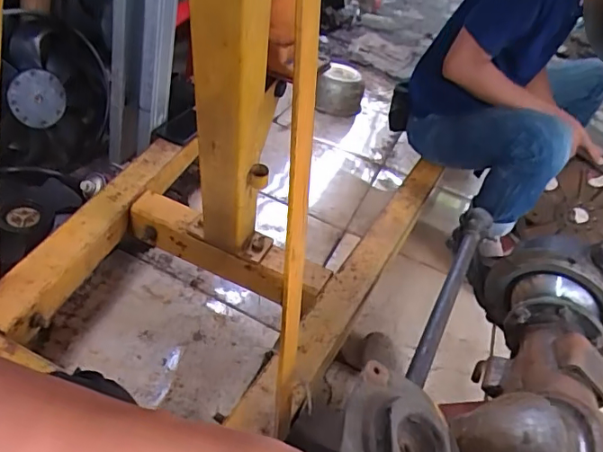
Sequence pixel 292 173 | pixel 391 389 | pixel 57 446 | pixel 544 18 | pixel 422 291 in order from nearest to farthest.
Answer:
pixel 57 446 < pixel 292 173 < pixel 391 389 < pixel 544 18 < pixel 422 291

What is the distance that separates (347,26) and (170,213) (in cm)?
121.0

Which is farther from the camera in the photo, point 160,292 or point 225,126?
point 160,292

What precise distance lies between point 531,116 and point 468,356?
0.482 meters

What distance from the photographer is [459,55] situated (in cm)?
90.7

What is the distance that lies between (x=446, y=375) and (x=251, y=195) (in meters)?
0.552

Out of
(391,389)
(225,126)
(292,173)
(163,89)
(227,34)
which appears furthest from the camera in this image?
(163,89)

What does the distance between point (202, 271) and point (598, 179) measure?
2.830 feet

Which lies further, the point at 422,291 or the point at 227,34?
the point at 422,291

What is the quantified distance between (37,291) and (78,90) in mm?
519

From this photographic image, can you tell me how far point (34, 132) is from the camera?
40.35 inches

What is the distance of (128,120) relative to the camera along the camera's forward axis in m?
1.054

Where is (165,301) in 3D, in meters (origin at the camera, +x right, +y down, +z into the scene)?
(-0.258, 0.143, 0.960)

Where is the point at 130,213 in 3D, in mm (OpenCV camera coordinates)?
(-303, -22, 892)

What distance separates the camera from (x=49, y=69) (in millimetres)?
994

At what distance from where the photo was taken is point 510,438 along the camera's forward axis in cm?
46.2

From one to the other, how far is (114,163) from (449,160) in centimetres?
75.3

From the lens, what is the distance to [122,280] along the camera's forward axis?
0.956 metres

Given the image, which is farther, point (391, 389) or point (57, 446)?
point (391, 389)

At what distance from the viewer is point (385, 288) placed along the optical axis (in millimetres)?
1168

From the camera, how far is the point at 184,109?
4.019 feet

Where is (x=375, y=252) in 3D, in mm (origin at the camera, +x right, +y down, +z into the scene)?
(140, 49, 968)

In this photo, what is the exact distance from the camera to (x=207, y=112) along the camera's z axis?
25.06 inches
